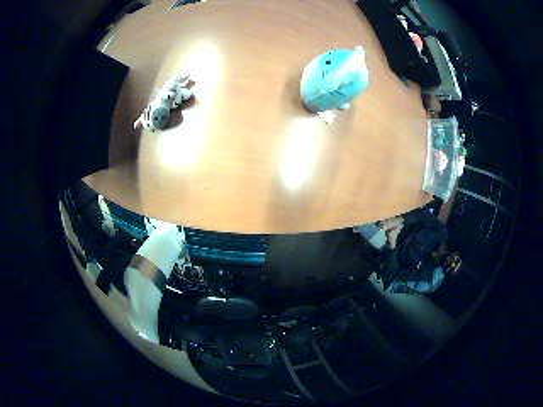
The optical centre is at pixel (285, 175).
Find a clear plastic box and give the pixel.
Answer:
[440, 156]

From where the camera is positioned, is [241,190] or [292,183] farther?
[292,183]

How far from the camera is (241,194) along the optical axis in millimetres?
245

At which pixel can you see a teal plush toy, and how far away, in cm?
(335, 78), 14.2 cm

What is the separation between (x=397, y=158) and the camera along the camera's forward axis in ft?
1.189

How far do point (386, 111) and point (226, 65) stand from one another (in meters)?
0.442

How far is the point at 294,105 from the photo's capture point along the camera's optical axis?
23.4 cm

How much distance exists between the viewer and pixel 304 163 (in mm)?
267

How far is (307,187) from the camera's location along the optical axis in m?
0.282

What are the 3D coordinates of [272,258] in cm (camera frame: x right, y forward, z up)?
(-17.3, 128.8, -97.9)

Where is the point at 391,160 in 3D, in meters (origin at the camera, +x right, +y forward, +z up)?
(0.350, 0.351, 0.045)

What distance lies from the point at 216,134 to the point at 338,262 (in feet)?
7.303

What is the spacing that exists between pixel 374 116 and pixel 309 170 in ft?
0.822

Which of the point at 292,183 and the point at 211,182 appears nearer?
the point at 211,182

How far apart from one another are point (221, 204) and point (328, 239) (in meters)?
1.584

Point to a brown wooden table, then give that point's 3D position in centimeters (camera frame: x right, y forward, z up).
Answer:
(253,161), at (-6.4, 23.8, 2.3)

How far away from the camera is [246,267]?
1.142 ft

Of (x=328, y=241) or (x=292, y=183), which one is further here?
(x=328, y=241)

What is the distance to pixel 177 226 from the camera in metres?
0.244

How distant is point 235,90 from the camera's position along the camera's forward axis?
0.198m
